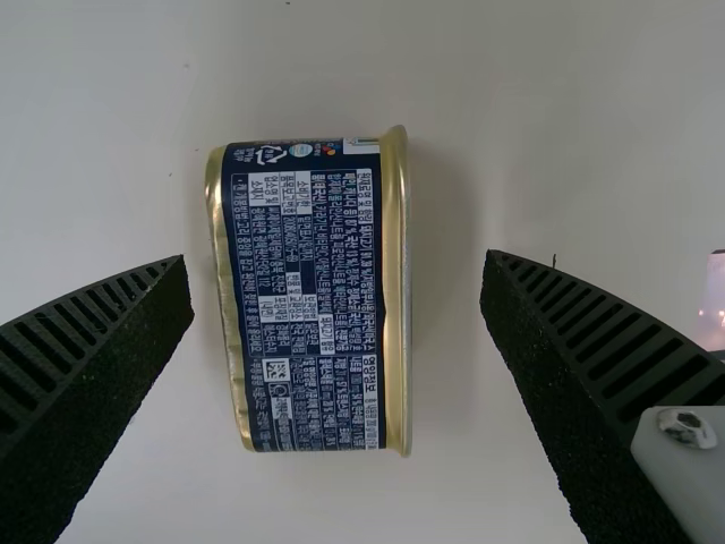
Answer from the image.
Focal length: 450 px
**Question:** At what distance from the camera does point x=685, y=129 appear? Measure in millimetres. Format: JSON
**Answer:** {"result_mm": 170}

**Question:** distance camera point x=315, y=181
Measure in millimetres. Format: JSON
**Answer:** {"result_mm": 111}

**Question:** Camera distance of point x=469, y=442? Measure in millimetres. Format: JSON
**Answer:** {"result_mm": 200}

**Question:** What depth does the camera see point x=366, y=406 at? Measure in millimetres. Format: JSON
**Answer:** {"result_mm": 128}

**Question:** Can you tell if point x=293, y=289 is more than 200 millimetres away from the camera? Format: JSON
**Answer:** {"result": false}

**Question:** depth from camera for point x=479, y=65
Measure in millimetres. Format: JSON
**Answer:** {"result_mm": 156}

